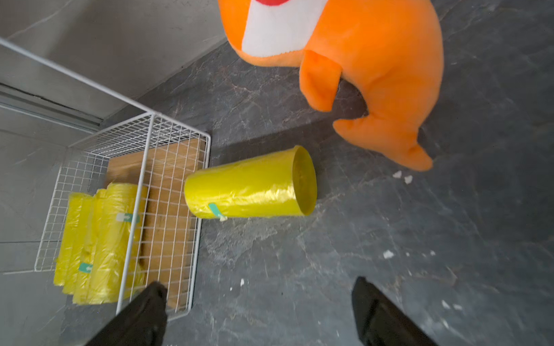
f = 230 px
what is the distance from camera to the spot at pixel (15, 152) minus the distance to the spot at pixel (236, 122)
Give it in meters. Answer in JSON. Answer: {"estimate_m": 0.192}
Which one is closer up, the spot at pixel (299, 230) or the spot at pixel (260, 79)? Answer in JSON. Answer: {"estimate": "spot at pixel (299, 230)"}
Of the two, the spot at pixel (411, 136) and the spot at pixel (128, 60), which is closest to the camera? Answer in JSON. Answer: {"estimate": "spot at pixel (411, 136)"}
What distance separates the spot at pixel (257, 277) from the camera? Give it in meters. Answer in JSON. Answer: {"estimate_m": 0.223}
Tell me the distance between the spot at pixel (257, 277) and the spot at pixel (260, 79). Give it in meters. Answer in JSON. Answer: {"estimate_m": 0.203}
